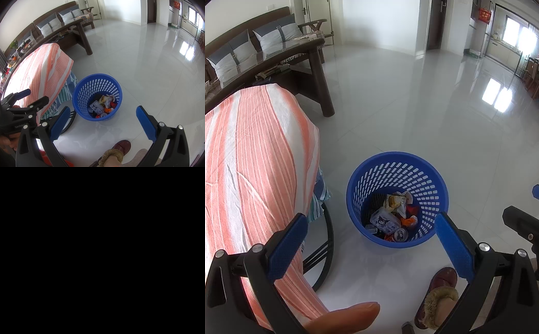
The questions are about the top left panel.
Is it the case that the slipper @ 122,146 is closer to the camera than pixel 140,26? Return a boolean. true
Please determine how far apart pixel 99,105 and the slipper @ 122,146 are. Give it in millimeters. The distance is about 292 mm.
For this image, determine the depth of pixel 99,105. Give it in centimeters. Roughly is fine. Its depth is about 45 cm.
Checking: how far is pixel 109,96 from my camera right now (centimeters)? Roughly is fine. 49 cm, roughly.
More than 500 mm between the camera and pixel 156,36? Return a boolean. true
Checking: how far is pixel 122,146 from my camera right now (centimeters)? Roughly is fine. It's about 35 cm away.
